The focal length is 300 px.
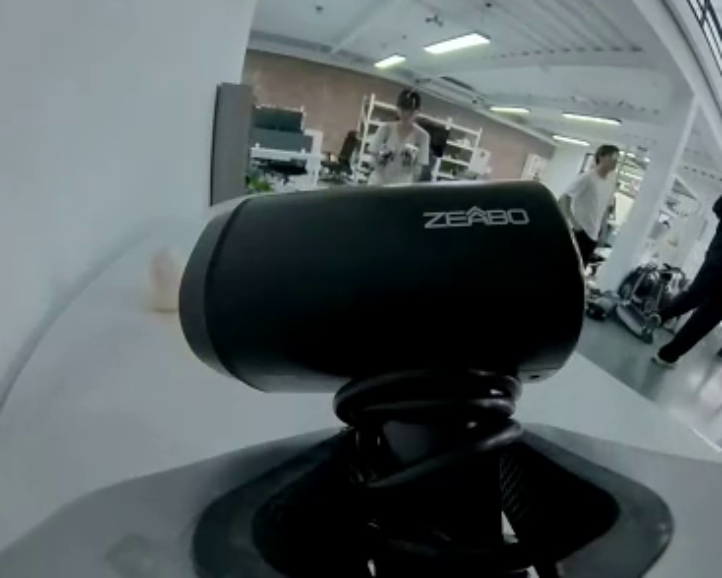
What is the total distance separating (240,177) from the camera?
1205mm

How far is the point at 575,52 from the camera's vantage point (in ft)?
6.66

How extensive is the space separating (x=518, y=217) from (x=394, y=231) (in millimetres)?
40

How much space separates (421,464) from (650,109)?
4.63 m

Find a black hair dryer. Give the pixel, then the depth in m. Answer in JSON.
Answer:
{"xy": [380, 288], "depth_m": 0.089}

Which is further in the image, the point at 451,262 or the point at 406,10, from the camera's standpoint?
the point at 406,10

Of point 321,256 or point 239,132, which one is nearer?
point 321,256

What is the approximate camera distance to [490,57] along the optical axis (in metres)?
3.00

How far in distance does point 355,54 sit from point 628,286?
5.28 m

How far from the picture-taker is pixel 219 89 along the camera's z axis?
1.01 m

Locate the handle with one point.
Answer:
[451, 569]

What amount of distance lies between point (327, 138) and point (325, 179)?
2.758ft

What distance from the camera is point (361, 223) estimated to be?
0.314 ft

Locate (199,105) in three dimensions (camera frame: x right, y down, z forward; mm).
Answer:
(-542, -579, 846)

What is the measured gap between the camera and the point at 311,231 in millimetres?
99

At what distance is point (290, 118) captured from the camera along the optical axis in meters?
3.17

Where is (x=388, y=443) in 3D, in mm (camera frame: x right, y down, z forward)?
(8, 51, 91)

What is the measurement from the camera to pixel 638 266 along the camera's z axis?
2.22m

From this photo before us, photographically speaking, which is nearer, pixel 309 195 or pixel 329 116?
pixel 309 195
